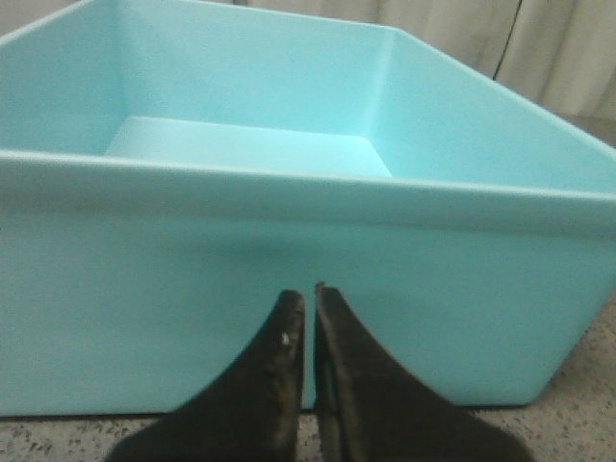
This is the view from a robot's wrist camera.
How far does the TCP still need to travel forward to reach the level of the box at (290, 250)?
The box at (290, 250) is 3.2 cm ahead.
